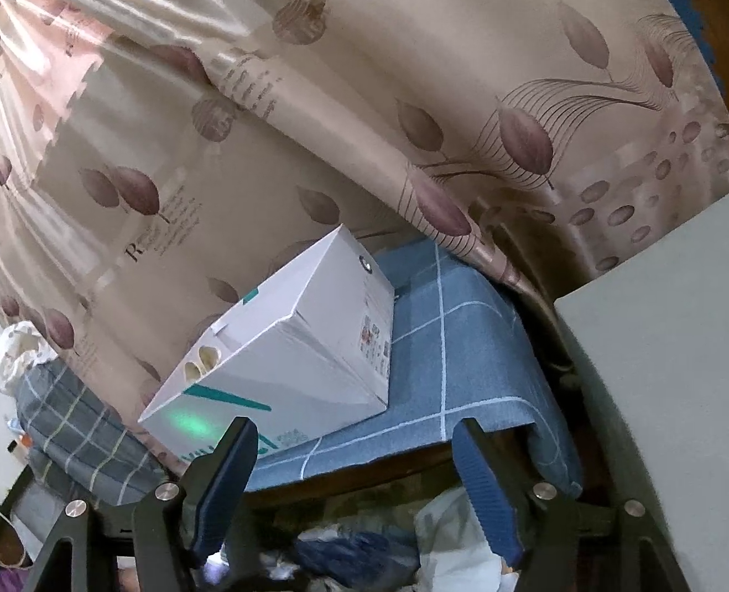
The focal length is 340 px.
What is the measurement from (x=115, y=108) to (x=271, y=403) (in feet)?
1.990

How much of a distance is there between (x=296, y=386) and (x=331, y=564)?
0.626 ft

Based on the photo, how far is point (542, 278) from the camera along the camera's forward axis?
48.5 centimetres

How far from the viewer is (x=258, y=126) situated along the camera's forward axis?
0.461 meters

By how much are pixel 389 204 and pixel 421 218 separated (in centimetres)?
3.9

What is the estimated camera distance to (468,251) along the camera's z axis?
1.238 ft

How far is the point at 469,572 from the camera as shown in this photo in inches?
9.42

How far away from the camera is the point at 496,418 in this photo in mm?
196

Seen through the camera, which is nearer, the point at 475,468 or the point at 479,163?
the point at 475,468

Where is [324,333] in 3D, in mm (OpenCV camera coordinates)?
(-30, 28, 253)

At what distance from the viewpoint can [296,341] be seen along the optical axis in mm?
244

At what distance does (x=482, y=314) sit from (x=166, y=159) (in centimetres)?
56.8

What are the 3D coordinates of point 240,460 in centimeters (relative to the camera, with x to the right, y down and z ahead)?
(-3.7, 4.9, 8.9)

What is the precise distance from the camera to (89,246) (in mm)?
594

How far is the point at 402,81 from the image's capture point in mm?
384

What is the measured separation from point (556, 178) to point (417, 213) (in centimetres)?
18.4

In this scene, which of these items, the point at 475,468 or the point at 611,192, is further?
the point at 611,192

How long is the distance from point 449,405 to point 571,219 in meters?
0.316

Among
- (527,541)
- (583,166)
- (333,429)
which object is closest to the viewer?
(527,541)

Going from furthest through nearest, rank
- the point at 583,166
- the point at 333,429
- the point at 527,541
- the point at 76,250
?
the point at 76,250, the point at 583,166, the point at 333,429, the point at 527,541

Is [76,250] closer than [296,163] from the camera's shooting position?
No

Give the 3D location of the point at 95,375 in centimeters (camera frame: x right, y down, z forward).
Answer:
(-75.9, 20.1, 71.9)

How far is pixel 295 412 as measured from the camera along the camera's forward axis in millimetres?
275
